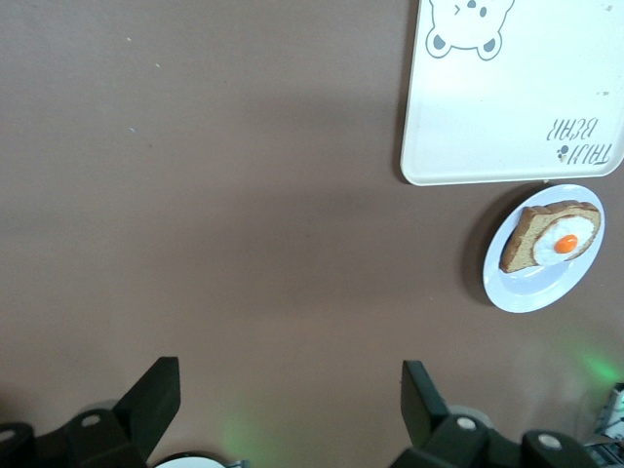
Is the tray at (x=511, y=92) at a shallower depth than the spot at (x=506, y=397)? Format: JSON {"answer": true}
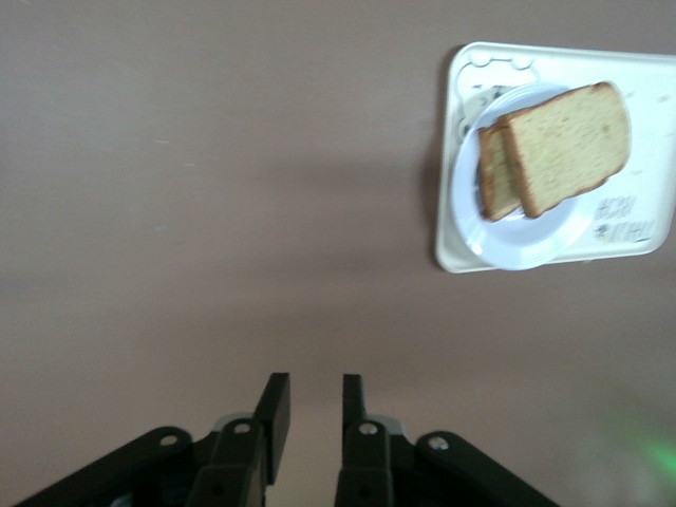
Is the spot at (x=184, y=490) at a shallower depth than the plate at (x=528, y=238)? Format: JSON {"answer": true}
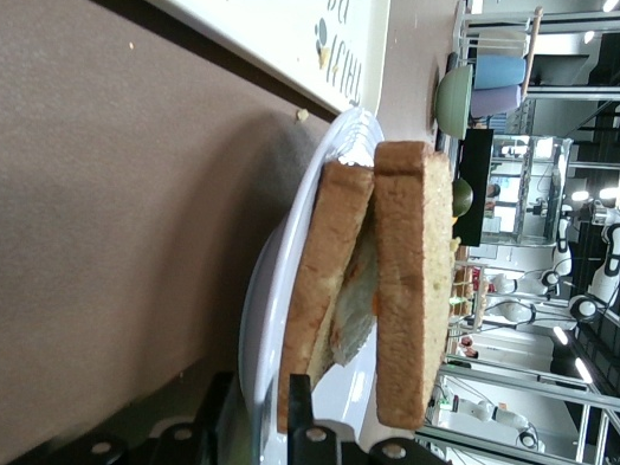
Is the spot at (x=388, y=70) at a shallower depth than the spot at (x=252, y=52)? Format: JSON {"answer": false}
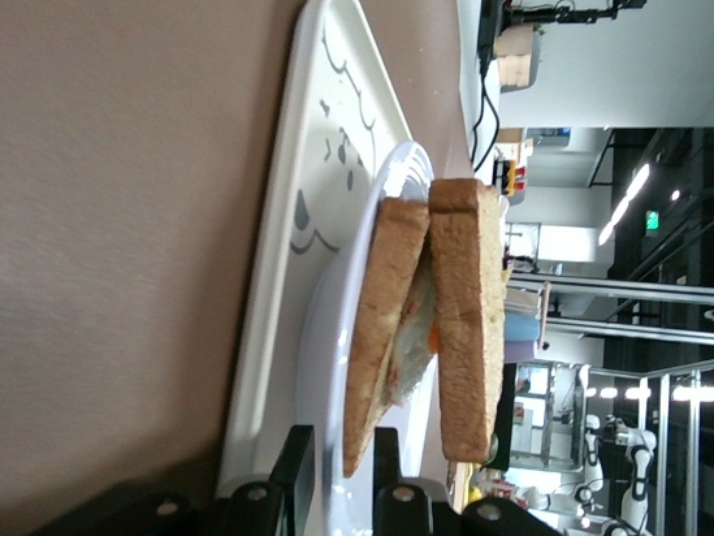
Is the spot at (x=207, y=531) at a shallower depth than the spot at (x=262, y=201)? Format: JSON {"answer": true}
